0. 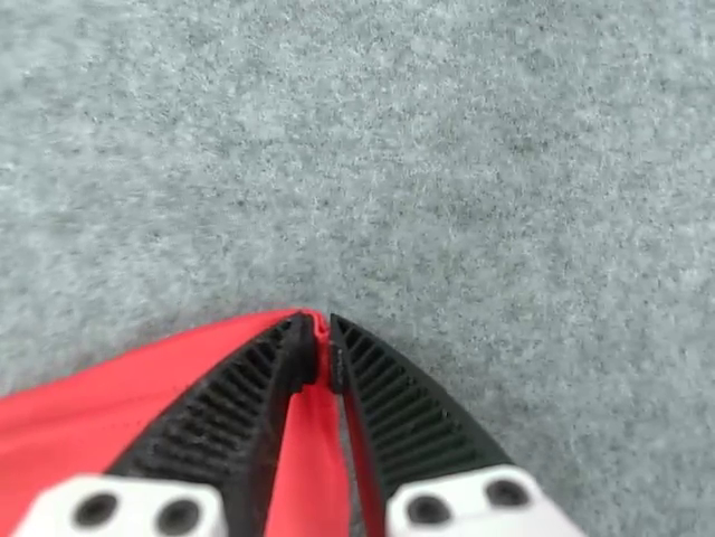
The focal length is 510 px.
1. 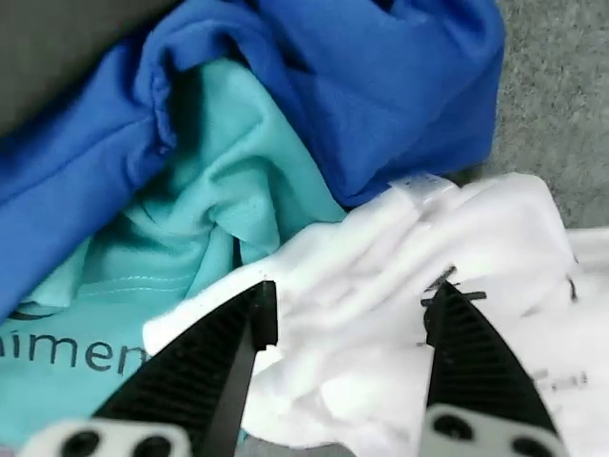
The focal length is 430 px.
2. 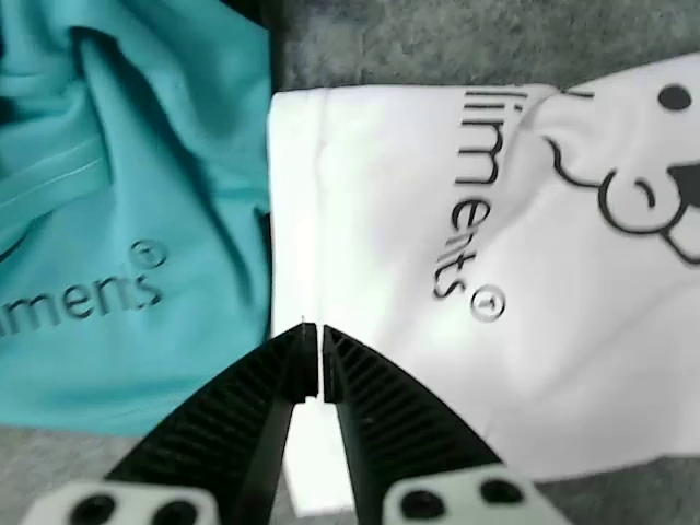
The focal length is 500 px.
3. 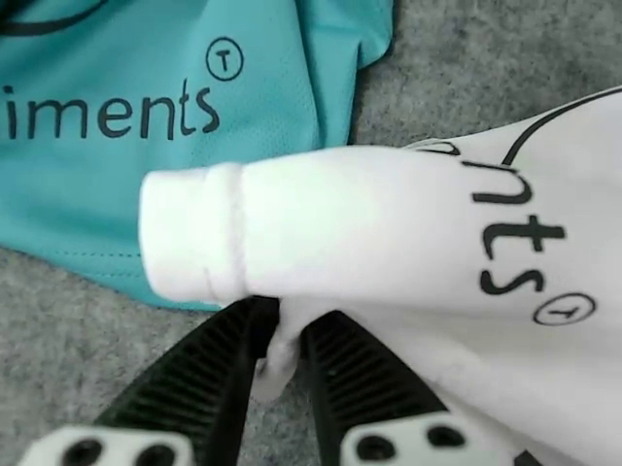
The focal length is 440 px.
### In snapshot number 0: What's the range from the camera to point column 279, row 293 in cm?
15.2 cm

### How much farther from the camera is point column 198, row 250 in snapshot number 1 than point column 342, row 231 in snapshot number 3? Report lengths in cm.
4.1 cm

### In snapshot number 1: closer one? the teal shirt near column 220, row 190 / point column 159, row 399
Point column 159, row 399

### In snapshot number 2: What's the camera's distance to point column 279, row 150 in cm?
17.3 cm

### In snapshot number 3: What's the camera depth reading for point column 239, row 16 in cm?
12.7 cm

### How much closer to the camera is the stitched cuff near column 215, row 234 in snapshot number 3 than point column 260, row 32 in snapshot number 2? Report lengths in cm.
6.8 cm

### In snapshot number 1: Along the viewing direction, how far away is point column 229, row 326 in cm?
10.8 cm

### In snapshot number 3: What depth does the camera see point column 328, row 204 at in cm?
9.7 cm

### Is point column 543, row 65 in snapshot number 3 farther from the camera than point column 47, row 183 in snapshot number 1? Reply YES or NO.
YES

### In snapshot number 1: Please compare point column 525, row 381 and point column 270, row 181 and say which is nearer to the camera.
Point column 525, row 381

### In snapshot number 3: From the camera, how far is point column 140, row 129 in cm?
14.0 cm

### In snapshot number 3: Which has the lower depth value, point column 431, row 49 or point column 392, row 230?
Point column 392, row 230

